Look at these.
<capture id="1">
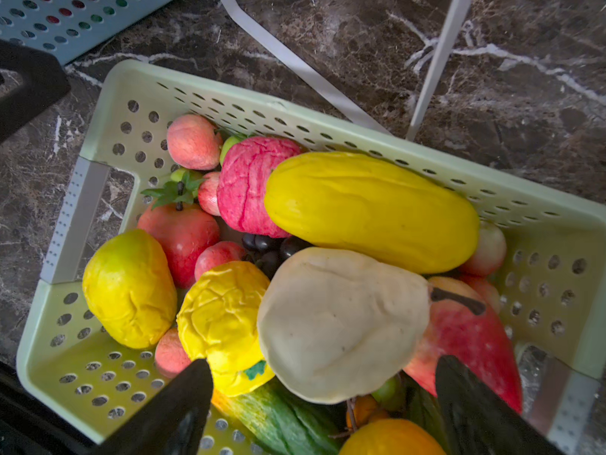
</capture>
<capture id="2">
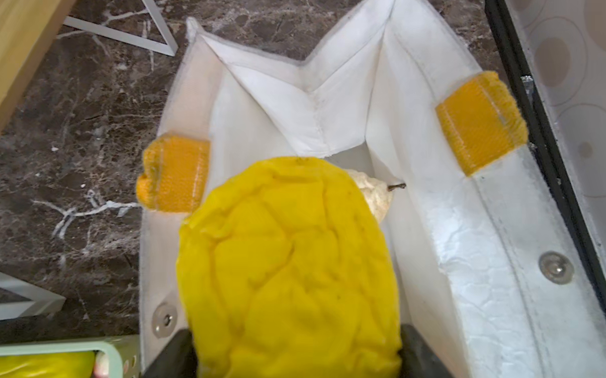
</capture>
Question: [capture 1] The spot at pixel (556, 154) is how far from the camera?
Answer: 6.6 in

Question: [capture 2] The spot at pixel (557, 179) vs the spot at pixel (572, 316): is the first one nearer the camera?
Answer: nope

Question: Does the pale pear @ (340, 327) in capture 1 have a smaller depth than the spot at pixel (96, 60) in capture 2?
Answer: yep

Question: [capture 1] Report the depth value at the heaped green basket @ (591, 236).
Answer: 4.1 in

